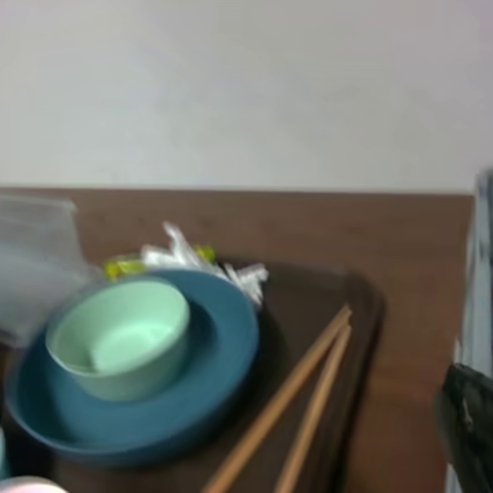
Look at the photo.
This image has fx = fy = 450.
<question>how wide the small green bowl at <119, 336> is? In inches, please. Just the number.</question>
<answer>4.4</answer>
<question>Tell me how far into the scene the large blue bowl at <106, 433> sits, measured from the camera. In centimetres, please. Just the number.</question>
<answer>34.2</answer>
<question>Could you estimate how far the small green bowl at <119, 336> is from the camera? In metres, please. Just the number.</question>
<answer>0.428</answer>
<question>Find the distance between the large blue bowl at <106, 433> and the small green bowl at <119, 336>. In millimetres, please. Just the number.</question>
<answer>103</answer>
